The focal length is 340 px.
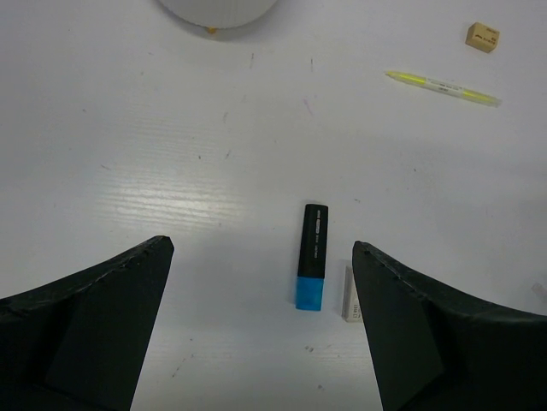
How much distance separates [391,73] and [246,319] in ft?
1.011

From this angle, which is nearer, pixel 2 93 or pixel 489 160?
pixel 2 93

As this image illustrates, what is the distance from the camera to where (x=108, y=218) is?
0.314m

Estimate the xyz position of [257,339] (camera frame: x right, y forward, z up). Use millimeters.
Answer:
(-16, 331, -129)

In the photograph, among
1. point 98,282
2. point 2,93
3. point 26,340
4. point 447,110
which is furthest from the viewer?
point 447,110

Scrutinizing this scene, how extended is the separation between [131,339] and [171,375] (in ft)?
0.786

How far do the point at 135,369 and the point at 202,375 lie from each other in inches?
9.12

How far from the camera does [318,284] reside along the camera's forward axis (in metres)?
0.330

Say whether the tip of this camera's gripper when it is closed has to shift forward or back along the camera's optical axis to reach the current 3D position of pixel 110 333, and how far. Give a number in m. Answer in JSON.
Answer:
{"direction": "back", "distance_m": 0.052}

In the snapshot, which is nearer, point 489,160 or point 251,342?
point 251,342

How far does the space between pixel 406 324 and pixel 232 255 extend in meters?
0.255

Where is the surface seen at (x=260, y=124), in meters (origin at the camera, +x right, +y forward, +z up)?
(-0.014, 0.345, 0.086)

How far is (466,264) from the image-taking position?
0.375 m

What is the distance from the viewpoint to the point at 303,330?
340 millimetres

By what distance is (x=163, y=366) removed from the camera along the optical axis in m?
0.315

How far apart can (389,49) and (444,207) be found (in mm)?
188

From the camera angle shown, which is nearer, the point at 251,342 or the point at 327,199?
the point at 251,342

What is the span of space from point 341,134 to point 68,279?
12.26 inches

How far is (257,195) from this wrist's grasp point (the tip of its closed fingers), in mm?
193

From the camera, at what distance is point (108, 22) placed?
1.066 feet

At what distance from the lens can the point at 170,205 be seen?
1.065 ft

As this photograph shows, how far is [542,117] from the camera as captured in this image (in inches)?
15.94

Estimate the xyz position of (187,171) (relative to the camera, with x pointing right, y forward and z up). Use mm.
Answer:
(-84, 329, 36)

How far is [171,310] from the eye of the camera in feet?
1.047

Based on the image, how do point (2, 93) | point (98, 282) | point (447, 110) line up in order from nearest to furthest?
1. point (98, 282)
2. point (2, 93)
3. point (447, 110)

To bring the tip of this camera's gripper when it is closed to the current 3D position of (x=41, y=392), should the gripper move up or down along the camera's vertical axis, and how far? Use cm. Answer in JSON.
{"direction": "down", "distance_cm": 2.3}

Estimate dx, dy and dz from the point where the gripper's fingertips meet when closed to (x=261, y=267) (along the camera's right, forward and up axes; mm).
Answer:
(-6, 187, -42)
